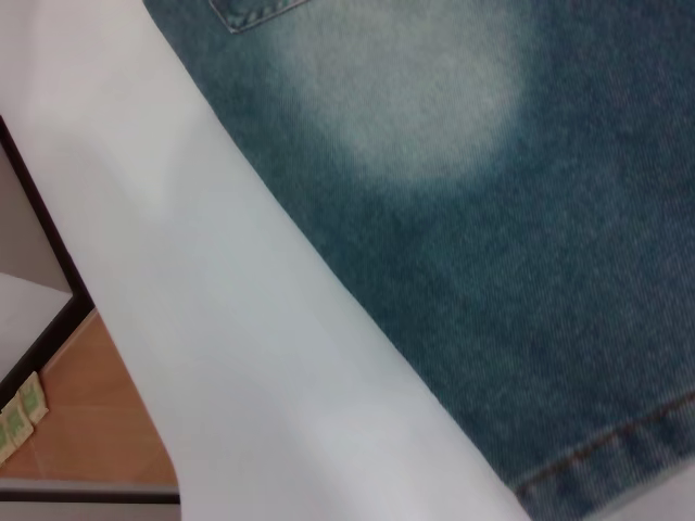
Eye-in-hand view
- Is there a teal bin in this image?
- no
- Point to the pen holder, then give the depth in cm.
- not visible
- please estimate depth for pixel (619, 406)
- 20 cm
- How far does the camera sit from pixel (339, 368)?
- 26 cm
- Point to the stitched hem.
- (608, 446)
